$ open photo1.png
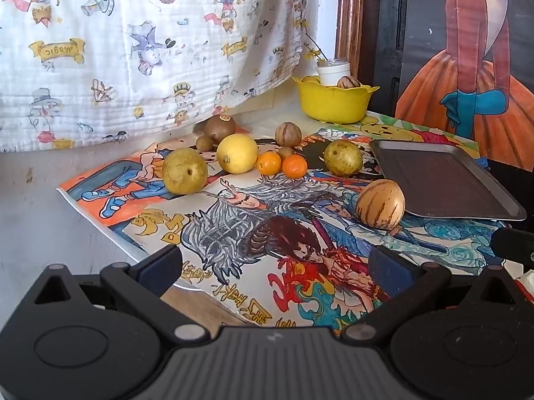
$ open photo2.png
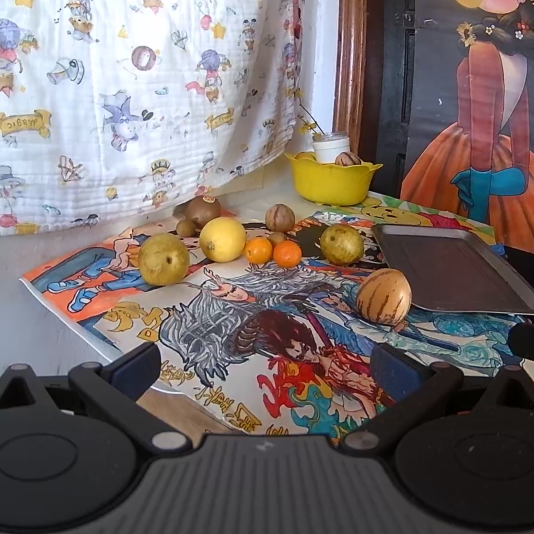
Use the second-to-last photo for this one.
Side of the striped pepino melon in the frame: right.
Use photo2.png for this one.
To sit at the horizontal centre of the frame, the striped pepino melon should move left.
